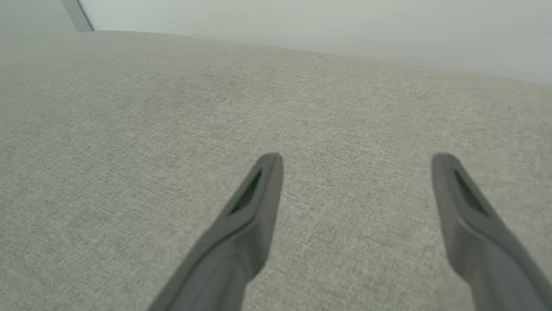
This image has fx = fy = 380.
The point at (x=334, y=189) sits 21.1 centimetres from the camera.
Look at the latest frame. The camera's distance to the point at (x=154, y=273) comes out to 19.4 centimetres.
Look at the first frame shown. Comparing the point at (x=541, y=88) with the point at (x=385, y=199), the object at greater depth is the point at (x=541, y=88).
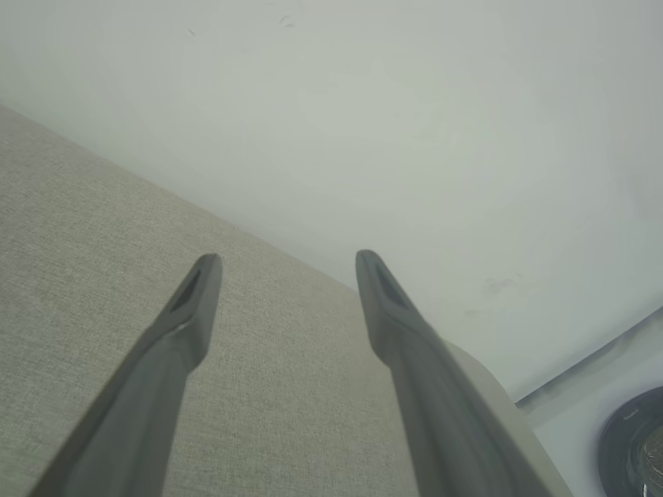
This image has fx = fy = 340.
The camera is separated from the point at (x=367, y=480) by 27.3 centimetres.
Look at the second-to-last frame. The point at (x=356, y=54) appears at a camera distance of 54.9 centimetres.
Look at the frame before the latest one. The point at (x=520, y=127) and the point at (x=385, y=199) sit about 11.4 centimetres from each other.
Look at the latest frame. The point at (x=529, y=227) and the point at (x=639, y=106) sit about 30.9 centimetres from each other.
